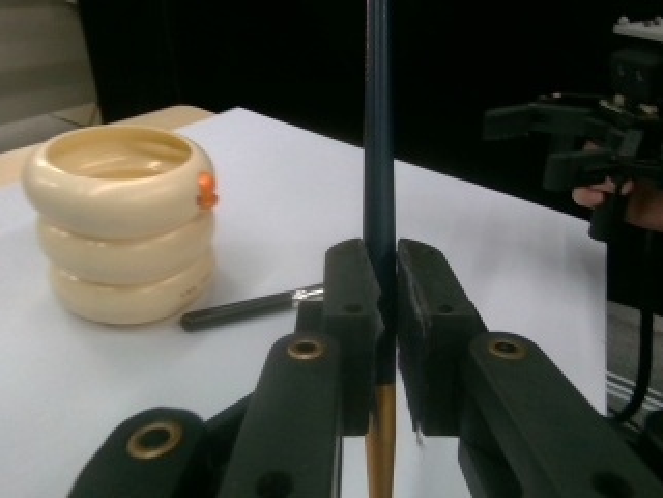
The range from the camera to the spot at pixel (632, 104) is 12.5 inches.
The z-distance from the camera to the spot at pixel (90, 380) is 9.7 inches.
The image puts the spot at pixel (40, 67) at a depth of 58.3 inches.
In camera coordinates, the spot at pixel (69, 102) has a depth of 63.6 inches.
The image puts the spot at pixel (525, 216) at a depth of 19.6 inches.
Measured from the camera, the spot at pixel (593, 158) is 11.2 inches away.
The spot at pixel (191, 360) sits 10.6 inches from the camera.
